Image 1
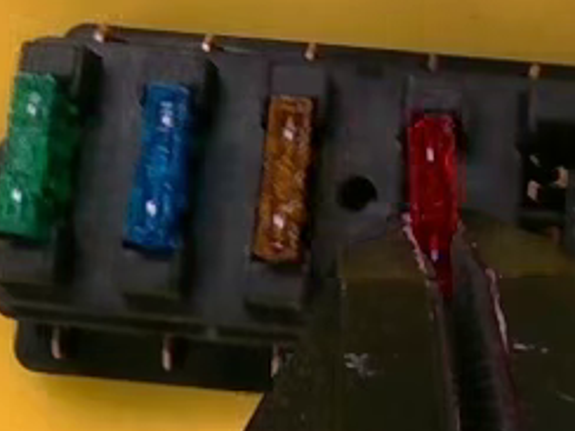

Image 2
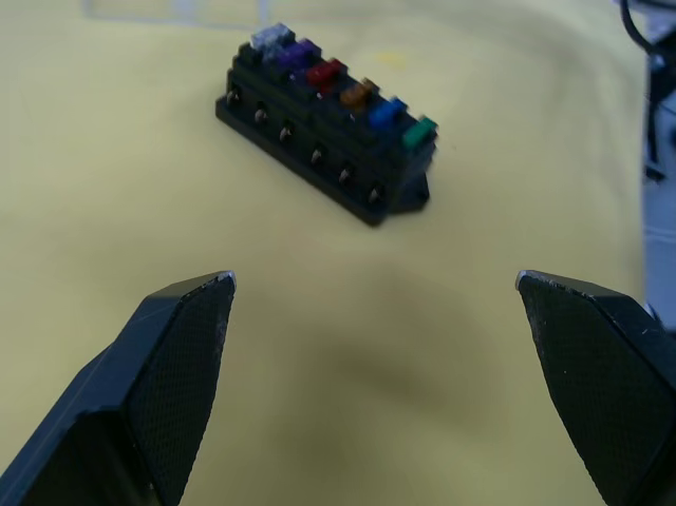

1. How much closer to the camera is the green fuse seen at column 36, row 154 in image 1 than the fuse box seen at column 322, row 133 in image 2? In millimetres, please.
66 millimeters.
